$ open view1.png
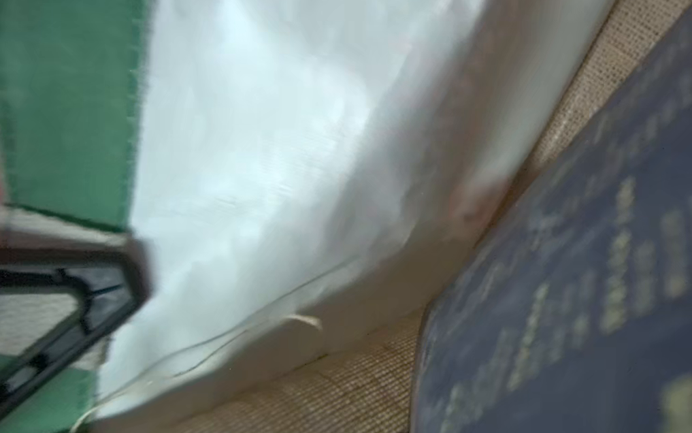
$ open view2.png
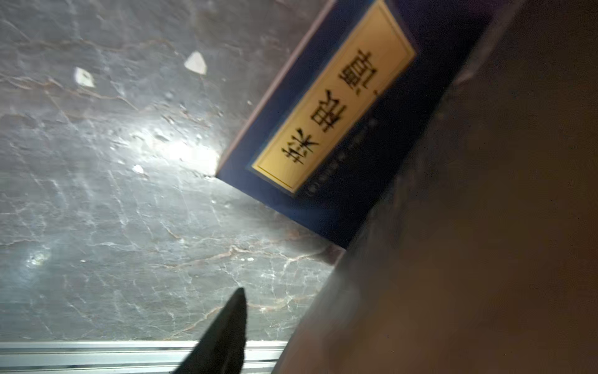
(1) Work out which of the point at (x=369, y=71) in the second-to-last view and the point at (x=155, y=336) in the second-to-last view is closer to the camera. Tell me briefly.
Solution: The point at (x=369, y=71) in the second-to-last view is closest.
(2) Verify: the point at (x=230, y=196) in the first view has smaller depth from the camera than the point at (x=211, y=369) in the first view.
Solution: yep
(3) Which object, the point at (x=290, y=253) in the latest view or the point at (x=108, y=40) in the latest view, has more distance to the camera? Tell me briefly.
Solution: The point at (x=290, y=253) in the latest view.
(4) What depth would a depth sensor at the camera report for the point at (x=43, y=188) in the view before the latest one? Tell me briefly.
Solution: The depth is 13.4 centimetres.
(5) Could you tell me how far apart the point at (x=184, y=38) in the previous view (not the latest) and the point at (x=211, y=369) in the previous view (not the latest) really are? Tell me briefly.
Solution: Close to 10.0 centimetres.
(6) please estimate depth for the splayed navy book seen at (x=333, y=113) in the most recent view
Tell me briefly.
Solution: 10.4 centimetres.
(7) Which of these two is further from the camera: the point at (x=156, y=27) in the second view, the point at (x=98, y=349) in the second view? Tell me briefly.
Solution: The point at (x=98, y=349) in the second view.
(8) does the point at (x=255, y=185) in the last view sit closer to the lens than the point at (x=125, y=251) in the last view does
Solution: yep
